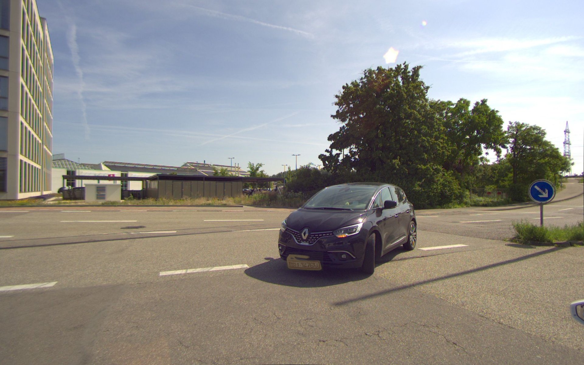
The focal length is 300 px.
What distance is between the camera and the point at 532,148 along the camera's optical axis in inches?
1404

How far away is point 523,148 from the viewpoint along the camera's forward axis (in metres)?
37.3

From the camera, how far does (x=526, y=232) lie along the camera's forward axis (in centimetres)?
802

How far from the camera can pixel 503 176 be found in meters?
36.8

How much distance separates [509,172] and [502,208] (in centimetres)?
2735

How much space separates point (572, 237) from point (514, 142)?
3686 cm

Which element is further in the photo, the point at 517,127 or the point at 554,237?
the point at 517,127

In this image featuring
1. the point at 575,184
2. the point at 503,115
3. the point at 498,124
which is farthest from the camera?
the point at 575,184

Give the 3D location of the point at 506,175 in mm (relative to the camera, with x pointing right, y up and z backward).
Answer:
(25980, 1077, -36669)

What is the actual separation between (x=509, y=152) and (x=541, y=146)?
3.87 metres

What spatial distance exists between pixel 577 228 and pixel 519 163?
35.6 m

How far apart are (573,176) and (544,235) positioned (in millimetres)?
79869

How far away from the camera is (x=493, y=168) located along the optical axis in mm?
63928

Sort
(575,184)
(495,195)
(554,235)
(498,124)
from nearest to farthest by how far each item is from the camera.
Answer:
(554,235) < (495,195) < (498,124) < (575,184)

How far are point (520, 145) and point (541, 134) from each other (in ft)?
7.83

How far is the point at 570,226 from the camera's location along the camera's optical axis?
28.3 feet

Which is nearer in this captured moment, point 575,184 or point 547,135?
point 547,135

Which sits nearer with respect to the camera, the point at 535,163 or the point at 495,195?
the point at 495,195

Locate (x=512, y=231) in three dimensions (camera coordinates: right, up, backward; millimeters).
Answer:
(5961, -1216, -8156)

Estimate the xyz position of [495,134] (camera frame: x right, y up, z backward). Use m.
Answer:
(24.90, 5.98, -37.06)

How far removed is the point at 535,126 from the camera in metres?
35.9

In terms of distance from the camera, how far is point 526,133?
3811cm

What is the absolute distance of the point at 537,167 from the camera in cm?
3917
